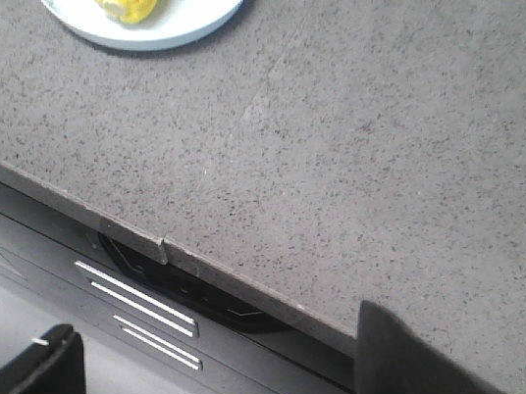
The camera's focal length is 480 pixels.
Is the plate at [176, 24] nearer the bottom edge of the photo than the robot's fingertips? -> no
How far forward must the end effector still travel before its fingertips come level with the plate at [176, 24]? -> 31.6 cm
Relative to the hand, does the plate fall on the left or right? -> left
